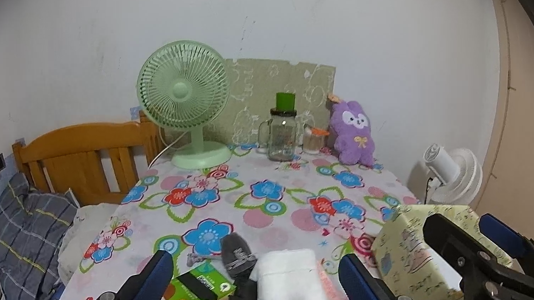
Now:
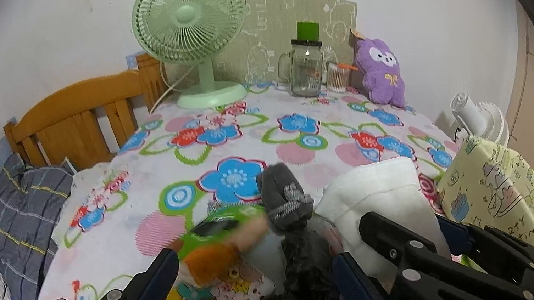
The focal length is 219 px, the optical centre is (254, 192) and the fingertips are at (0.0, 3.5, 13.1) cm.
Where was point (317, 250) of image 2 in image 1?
[248, 292]
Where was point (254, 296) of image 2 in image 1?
out of view
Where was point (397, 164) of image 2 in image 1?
[298, 253]
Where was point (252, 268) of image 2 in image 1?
out of view
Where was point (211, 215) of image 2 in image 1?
[189, 264]
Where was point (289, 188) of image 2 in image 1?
[237, 251]
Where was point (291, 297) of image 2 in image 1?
out of view
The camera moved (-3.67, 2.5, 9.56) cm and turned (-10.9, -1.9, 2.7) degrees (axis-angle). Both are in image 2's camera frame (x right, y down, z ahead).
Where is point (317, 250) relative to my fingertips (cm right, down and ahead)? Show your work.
Match in image 1: (248, 292)
Lens distortion: too large to triangulate
Estimated depth: about 14.4 cm
Right of the camera: about 4.3 cm
Down from the camera: about 4.0 cm
Offset = (right, down, depth) - fingertips = (4.3, 4.0, 14.4) - (0.0, 3.5, 13.1) = (4.3, 0.5, 1.3) cm
If I closed now, would that point be between the fingertips? maybe
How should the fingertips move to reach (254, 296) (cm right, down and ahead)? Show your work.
Match in image 1: out of view, so can't triangulate
Estimated depth: about 13.1 cm
Right of the camera: about 0.0 cm
Down from the camera: about 6.8 cm
Offset = (right, down, depth) - fingertips = (0.0, 6.8, 13.1) - (0.0, 3.5, 13.1) = (0.0, 3.3, 0.0) cm
If I closed now, would that point be between the fingertips? no
